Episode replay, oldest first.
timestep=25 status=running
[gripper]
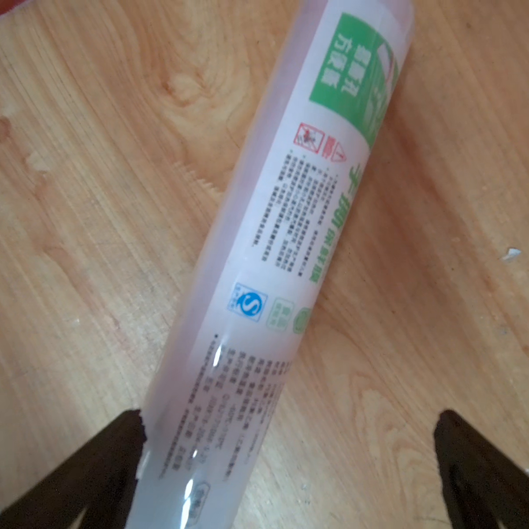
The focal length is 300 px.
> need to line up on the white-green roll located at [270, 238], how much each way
left by 0cm and up by 5cm
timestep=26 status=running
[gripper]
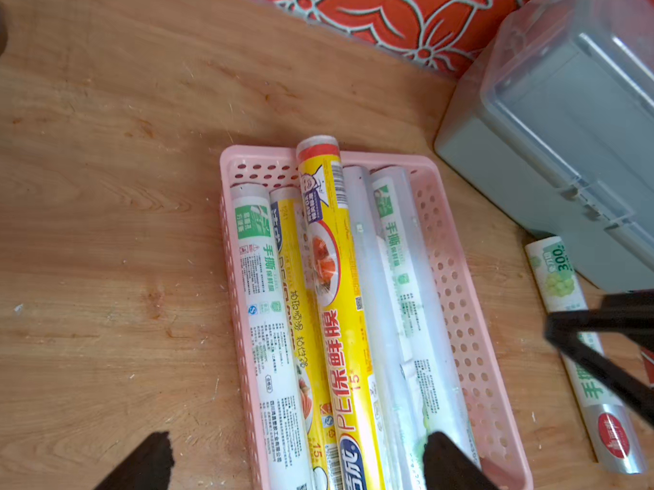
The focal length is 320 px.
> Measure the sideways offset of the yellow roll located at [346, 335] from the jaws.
right by 5cm
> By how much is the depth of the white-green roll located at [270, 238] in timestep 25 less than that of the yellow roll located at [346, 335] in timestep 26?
16cm
